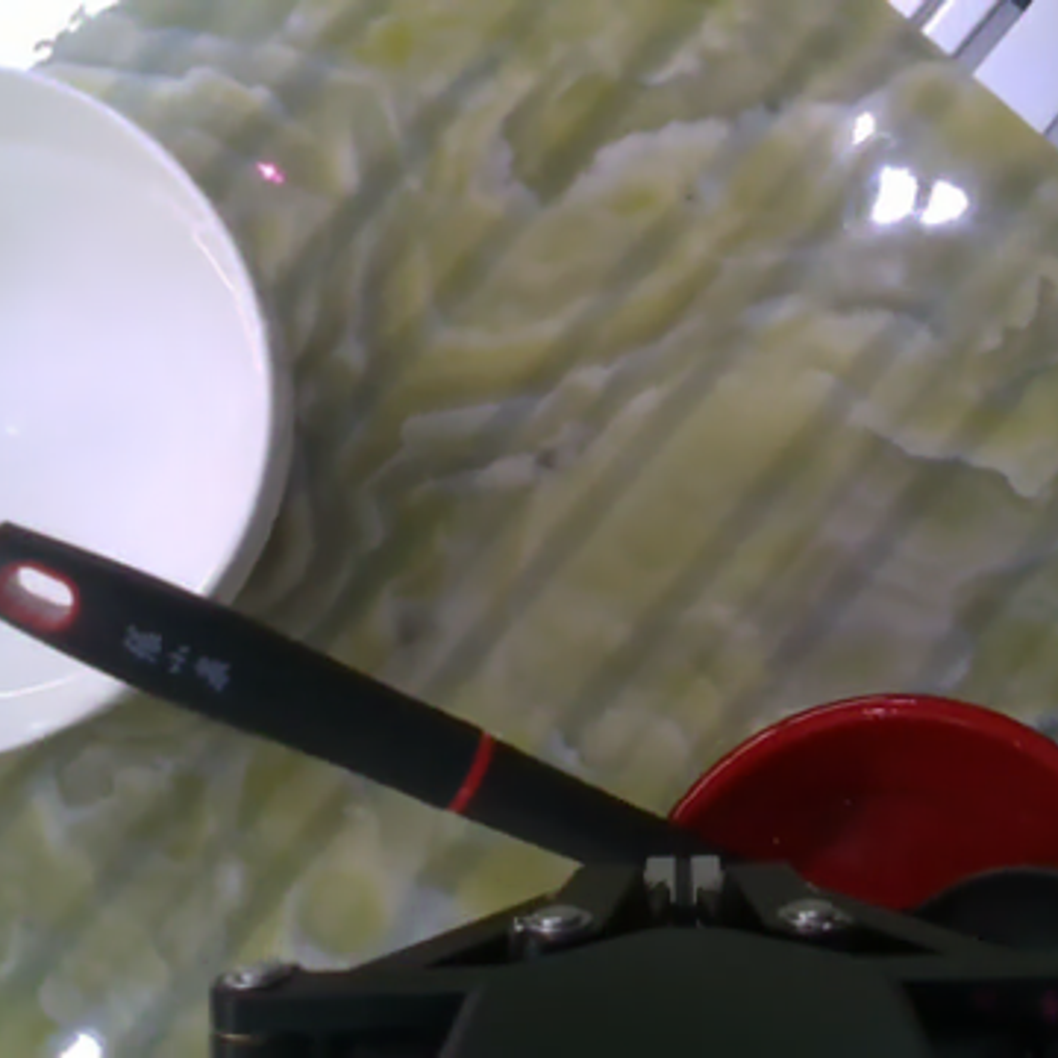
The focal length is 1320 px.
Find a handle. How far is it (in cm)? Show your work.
Location: (151, 633)
Endpoints: (311, 754), (347, 668)
Apparent size = sqrt((347 - 311)**2 + (754 - 668)**2) = 93 px
Physical size ~ 2.3 cm
Depth = focal length * physical size / apparent size = 1320 * 2.3 / 93 = 32.6 cm
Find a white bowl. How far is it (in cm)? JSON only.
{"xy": [19, 377], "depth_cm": 40.1}
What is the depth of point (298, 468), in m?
0.425
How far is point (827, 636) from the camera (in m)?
0.429
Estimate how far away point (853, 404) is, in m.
0.433
